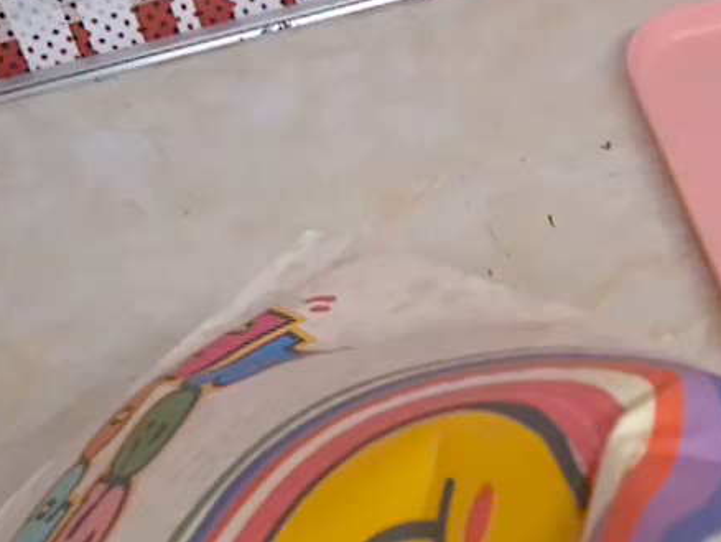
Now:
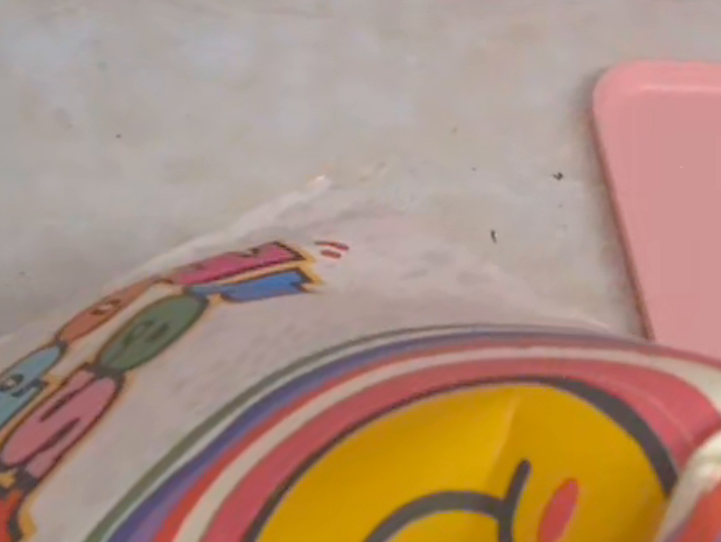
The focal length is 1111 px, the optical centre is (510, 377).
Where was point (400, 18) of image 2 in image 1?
[431, 31]
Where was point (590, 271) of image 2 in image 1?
[651, 232]
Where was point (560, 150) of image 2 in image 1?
[605, 119]
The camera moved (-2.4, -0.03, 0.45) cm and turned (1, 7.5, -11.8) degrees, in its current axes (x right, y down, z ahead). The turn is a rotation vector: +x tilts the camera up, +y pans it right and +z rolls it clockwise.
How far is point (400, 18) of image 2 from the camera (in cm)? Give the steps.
Match in image 1: (431, 31)
Lens distortion: small, but non-square pixels can throw off triangulation
Depth by eye ≈ 53.1 cm
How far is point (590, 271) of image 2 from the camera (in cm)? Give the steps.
Match in image 1: (651, 232)
Lens distortion: small, but non-square pixels can throw off triangulation
Depth by eye ≈ 44.8 cm
